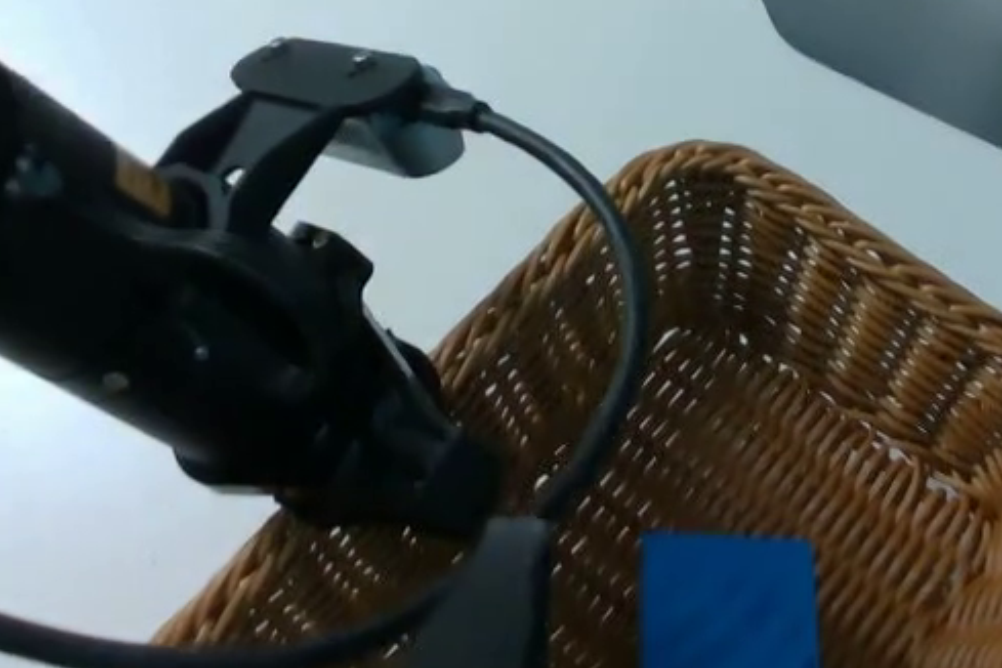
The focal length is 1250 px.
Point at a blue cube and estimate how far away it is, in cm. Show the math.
Position in the image: (728, 603)
Endpoints: (642, 632), (816, 632)
Size in the image = 816 − 642 = 174 px
Physical size ≈ 5.1 cm
Depth = focal length × physical size ÷ size in the image = 1250 × 5.1 ÷ 174 = 36.6 cm
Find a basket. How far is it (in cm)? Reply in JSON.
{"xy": [837, 402], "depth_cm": 46.6}
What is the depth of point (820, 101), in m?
0.56
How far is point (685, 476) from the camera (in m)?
0.45
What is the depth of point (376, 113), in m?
0.31
